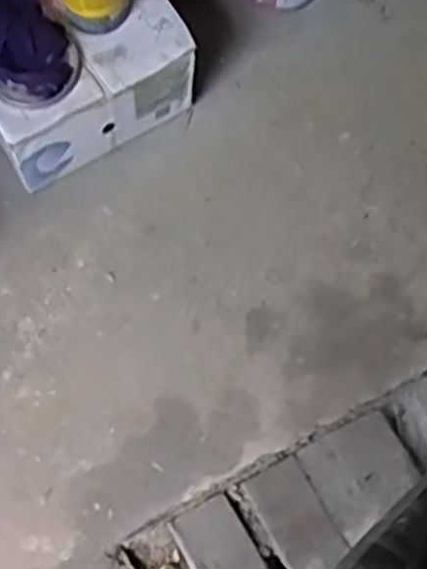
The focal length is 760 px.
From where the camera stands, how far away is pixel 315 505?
3.820ft

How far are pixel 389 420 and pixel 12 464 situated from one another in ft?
1.97

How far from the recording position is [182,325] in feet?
4.01

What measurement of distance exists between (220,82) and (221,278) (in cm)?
37.8

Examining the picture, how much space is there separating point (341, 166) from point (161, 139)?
0.32 m

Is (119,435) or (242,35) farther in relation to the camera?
(242,35)

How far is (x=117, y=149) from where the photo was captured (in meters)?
1.29

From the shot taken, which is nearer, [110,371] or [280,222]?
[110,371]

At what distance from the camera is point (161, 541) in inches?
44.30

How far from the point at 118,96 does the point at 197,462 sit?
57.8 cm

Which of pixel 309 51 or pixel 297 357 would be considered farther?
pixel 309 51

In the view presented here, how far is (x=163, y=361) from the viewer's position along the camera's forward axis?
119.0 cm

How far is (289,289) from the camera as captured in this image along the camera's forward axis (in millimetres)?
1279

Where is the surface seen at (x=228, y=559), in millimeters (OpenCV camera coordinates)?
(24, 418, 1117)

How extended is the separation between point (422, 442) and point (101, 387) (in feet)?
1.73

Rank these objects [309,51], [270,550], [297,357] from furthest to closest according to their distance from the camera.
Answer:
[309,51] → [297,357] → [270,550]

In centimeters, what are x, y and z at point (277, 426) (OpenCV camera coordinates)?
(10.1, 22.4, 118.3)

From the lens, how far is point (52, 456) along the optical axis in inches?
44.25

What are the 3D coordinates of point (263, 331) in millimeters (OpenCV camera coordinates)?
(82, 79, 1247)

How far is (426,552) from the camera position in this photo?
60.9 centimetres

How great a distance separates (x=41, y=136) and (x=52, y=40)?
0.473 feet

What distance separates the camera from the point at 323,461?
1.19 m

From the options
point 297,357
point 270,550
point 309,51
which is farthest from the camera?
point 309,51
